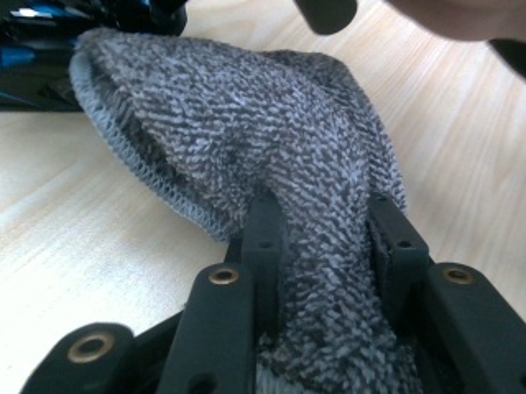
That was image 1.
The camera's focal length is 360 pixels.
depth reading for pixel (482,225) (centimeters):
18.1
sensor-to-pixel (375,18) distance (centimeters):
24.8
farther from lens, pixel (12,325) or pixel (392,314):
pixel (12,325)
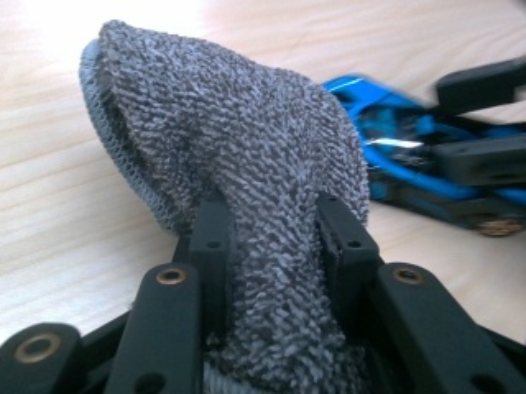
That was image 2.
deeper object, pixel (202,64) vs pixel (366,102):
pixel (366,102)
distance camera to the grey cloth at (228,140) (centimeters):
8.5
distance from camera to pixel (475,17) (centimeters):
35.5
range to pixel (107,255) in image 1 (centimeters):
12.8
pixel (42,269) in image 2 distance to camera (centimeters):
13.0
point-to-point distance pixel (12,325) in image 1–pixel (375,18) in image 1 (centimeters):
26.6
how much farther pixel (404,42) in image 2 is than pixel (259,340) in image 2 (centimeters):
22.4
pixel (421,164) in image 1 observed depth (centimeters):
19.0
